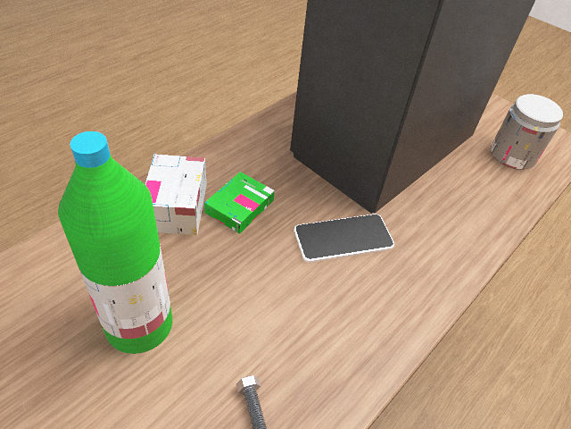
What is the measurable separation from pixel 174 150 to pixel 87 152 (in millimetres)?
1418

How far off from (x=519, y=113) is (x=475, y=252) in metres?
0.27

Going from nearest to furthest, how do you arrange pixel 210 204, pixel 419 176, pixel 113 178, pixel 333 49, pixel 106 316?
pixel 113 178, pixel 106 316, pixel 333 49, pixel 210 204, pixel 419 176

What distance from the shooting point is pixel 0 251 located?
1.45 metres

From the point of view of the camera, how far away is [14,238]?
1481 millimetres

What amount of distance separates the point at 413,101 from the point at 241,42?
1853mm

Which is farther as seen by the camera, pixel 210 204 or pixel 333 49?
pixel 210 204

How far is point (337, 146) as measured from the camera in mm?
799

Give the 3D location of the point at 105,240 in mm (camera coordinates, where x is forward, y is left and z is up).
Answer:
(456, 167, -24)

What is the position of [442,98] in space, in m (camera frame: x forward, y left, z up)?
(0.736, -0.235, 0.173)

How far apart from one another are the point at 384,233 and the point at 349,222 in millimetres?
59

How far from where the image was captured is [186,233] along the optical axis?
0.76 meters

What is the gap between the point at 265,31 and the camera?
2433 mm

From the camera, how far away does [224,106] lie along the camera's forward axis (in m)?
2.00

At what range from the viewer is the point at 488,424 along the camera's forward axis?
1.23m

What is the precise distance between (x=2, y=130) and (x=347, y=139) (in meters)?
1.54

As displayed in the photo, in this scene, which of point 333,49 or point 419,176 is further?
point 419,176

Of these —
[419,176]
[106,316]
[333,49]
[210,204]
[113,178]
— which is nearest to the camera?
[113,178]

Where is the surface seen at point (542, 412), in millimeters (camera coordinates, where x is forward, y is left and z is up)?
(1256, -659, -506)

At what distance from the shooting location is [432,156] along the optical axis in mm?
873

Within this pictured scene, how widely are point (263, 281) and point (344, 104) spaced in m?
0.29

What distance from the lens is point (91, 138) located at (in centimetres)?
42.7

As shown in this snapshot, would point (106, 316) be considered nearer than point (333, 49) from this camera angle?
Yes
